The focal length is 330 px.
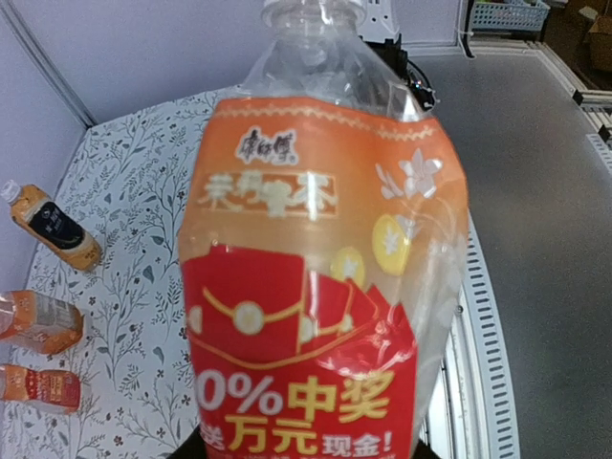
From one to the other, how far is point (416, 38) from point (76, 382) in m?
0.95

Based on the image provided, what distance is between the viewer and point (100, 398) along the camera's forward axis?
37.6 centimetres

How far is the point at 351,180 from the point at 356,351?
2.5 cm

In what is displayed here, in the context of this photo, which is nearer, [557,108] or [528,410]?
[528,410]

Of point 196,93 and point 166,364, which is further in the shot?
point 196,93

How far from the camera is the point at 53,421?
360 millimetres

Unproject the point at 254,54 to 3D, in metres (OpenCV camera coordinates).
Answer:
(-0.112, -0.399, 0.683)

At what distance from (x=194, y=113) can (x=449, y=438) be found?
2.406 feet

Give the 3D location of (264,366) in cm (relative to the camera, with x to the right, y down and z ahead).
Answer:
(-0.5, 2.0, 4.3)

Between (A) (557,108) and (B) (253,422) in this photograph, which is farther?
(A) (557,108)

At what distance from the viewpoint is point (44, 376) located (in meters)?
0.31

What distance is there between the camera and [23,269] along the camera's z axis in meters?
0.53

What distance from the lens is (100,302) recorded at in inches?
18.08

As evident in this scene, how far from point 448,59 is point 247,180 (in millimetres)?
760

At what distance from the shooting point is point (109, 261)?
19.60 inches

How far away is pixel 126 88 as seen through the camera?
727 millimetres

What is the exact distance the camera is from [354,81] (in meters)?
0.06
